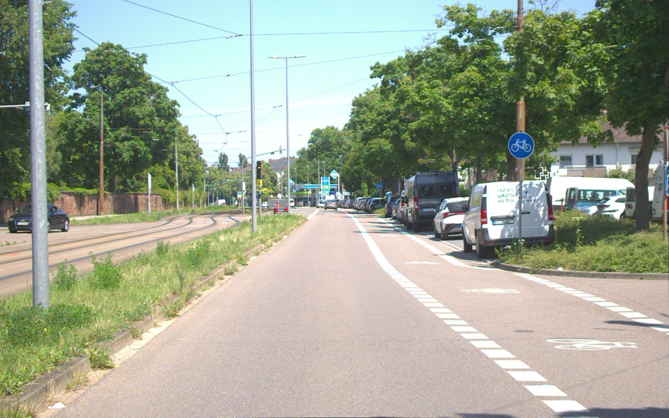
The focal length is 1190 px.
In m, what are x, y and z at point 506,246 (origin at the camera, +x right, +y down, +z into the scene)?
(4.37, 1.05, 30.03)

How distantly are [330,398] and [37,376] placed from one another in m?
2.19

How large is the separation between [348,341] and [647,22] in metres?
14.9

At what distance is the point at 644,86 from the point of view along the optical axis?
25.9 m

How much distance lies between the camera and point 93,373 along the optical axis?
32.2 feet

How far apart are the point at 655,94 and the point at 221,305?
512 inches

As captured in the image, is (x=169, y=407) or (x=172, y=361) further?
(x=172, y=361)

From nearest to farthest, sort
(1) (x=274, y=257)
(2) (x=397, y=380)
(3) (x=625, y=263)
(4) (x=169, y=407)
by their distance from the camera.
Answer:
(4) (x=169, y=407) → (2) (x=397, y=380) → (3) (x=625, y=263) → (1) (x=274, y=257)

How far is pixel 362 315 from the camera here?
50.2ft

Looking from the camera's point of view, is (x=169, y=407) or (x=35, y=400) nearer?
(x=35, y=400)

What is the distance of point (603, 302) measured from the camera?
1706 cm

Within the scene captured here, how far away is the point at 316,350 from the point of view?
11.8 metres

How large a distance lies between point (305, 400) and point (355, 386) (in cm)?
82

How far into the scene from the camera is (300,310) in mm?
15649

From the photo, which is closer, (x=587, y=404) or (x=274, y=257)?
(x=587, y=404)

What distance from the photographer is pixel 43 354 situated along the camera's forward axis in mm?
10167

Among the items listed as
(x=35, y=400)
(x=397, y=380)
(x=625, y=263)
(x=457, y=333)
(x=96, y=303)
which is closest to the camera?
(x=35, y=400)

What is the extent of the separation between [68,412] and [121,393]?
2.57 ft

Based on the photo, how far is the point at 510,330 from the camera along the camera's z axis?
1379cm

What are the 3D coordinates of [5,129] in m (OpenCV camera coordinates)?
(-16.93, -3.87, 61.76)

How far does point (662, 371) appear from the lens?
1065 cm

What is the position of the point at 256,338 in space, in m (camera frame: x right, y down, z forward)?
(-0.80, 1.42, 12.76)

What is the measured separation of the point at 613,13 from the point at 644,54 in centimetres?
376
